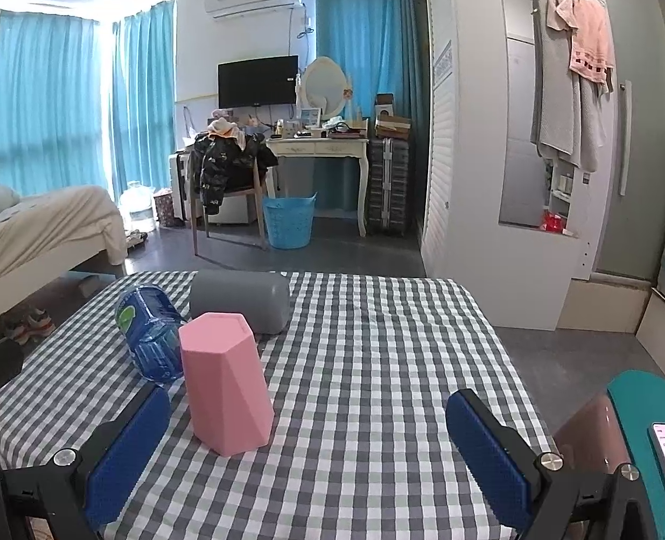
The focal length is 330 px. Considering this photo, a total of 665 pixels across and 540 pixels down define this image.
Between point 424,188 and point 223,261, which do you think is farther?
point 424,188

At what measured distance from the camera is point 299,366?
0.319 m

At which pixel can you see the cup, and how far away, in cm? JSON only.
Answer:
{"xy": [226, 394], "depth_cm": 19.6}

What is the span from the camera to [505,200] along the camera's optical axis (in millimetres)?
1115

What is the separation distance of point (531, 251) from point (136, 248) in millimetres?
2560

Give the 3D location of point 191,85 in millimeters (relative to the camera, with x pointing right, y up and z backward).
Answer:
(-1308, 1811, -2640)

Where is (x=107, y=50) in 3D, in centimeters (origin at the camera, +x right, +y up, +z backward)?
(-244.4, 255.8, -248.6)

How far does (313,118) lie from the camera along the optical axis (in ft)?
8.116

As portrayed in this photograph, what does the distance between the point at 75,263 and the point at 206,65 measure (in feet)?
7.470

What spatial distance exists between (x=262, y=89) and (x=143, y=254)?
1.668 m

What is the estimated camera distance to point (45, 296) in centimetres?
143.4

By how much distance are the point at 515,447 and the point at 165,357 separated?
0.290 meters

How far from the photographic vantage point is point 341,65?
236.1cm

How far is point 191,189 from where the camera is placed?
73.86 inches

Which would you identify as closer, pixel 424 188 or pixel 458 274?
pixel 458 274

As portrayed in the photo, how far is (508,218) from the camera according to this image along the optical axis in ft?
3.736

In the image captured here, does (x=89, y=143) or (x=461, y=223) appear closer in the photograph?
(x=461, y=223)

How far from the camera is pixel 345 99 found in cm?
238.9

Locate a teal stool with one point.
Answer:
[635, 420]
